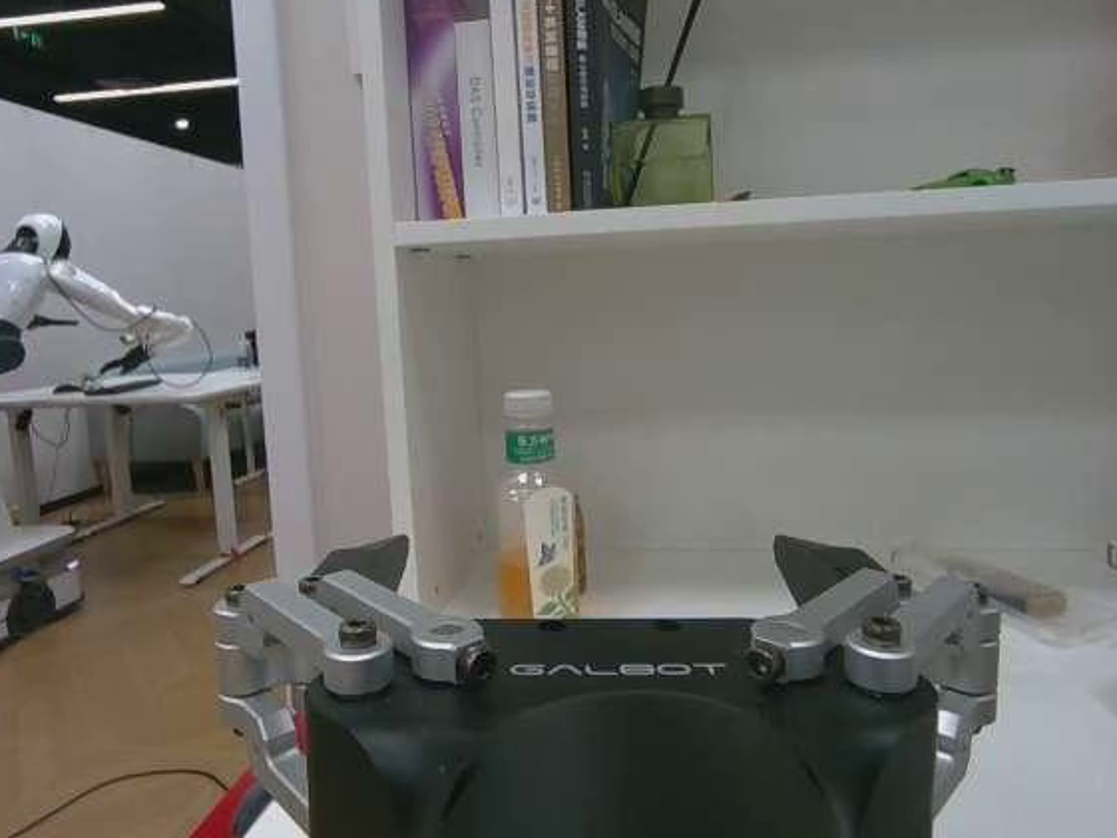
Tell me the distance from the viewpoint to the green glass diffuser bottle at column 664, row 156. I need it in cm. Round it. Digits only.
70

